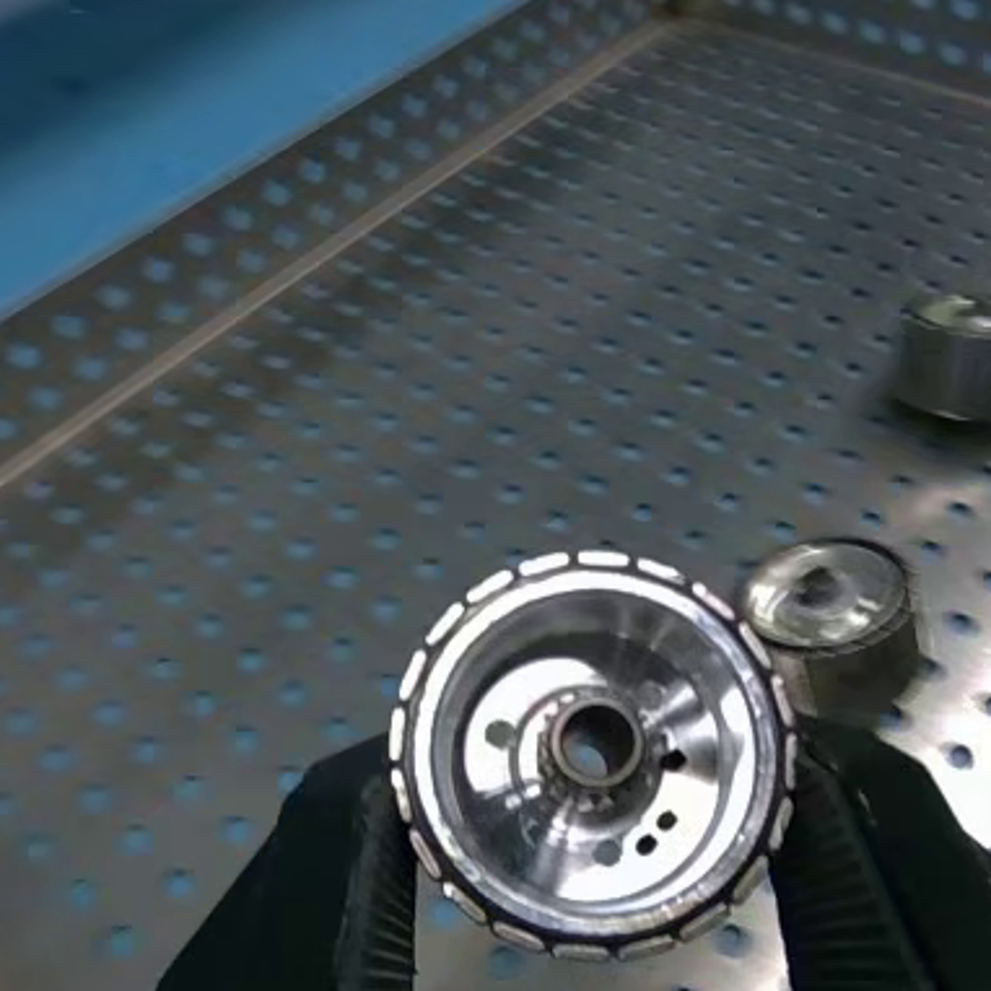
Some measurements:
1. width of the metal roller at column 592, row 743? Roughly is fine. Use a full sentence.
The span of the metal roller at column 592, row 743 from edge to edge is 0.04 meters.
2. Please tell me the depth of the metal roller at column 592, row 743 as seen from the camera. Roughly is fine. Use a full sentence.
By my estimate, the metal roller at column 592, row 743 is 0.10 meters from the camera.
